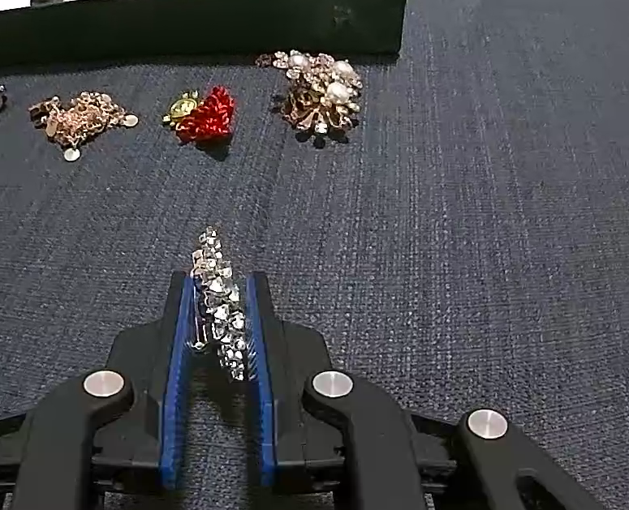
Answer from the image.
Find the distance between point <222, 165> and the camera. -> 7.2 in
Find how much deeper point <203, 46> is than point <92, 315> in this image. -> 2.9 in
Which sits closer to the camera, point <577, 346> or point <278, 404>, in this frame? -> Point <278, 404>
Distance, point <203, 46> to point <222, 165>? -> 3.0 in
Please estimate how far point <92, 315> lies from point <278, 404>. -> 3.5 in
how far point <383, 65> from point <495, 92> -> 2.2 in
